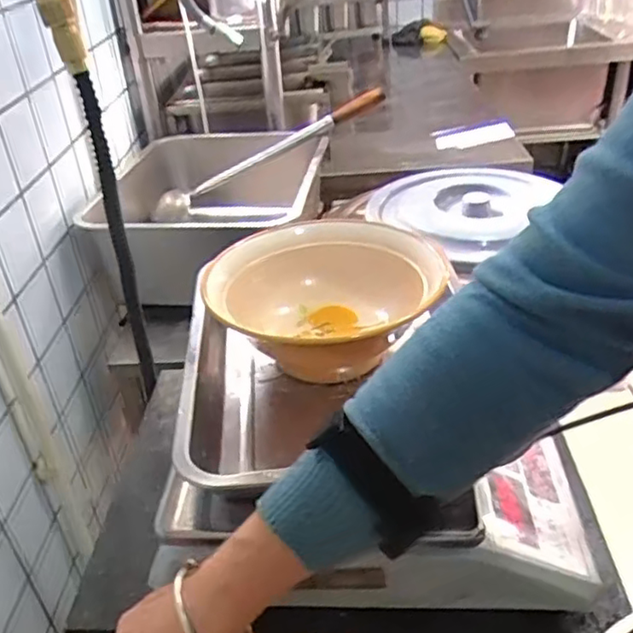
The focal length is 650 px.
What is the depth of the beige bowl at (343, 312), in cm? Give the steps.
Endpoints: (198, 280), (453, 280)
Real size ≈ 24.0 cm
Size in pixels = 453 - 198 = 255 px
Depth = focal length * real size / size in pixels = 650 * 24.0 / 255 = 61.2 cm
